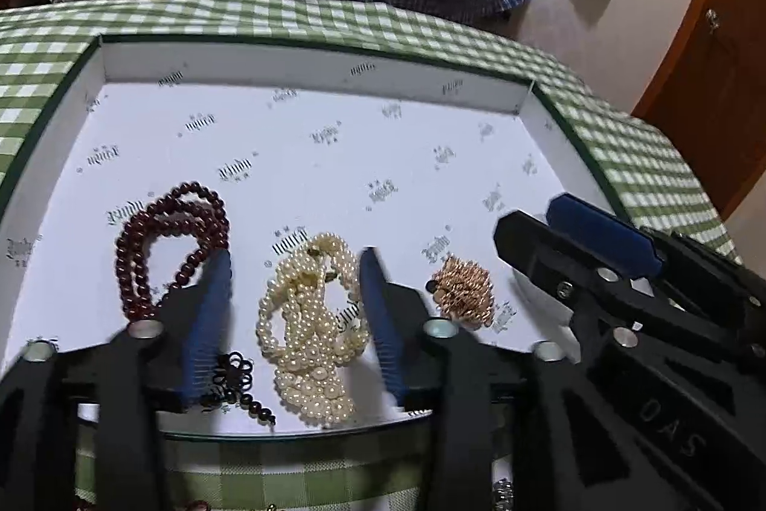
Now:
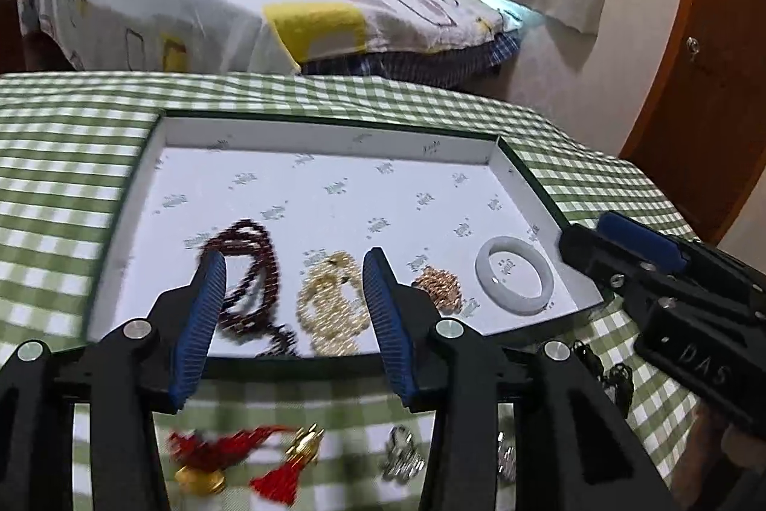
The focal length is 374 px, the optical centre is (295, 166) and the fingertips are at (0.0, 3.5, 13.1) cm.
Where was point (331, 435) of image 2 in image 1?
out of view
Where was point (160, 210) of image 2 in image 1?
[84, 167]
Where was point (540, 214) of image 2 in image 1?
[583, 182]
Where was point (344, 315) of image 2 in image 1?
[328, 338]
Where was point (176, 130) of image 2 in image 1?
[118, 60]
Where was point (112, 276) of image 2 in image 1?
[4, 262]
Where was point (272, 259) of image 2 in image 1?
[224, 245]
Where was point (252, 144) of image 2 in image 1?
[217, 75]
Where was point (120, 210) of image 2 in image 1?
[23, 168]
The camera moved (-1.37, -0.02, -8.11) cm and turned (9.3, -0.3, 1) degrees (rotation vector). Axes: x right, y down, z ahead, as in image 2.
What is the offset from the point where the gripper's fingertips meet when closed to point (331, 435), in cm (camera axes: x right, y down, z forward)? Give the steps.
Match in image 1: out of view, so can't triangulate
Estimated depth ≈ 14.7 cm
Right of the camera ≈ 1.8 cm
Down from the camera ≈ 13.1 cm
From the fingertips = (right, down, depth) − fingertips = (1.8, 13.1, 14.7) − (0.0, 3.5, 13.1) = (1.8, 9.6, 1.6) cm
Between the fingers? no
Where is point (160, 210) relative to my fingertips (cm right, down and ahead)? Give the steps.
Match in image 1: (84, 167)
Lens distortion: too large to triangulate
Estimated depth ≈ 25.3 cm
Right of the camera ≈ -9.6 cm
Down from the camera ≈ 3.1 cm
From the fingertips = (right, down, depth) − fingertips = (-9.6, 3.1, 25.3) − (0.0, 3.5, 13.1) = (-9.6, -0.4, 12.2) cm
Between the fingers? no
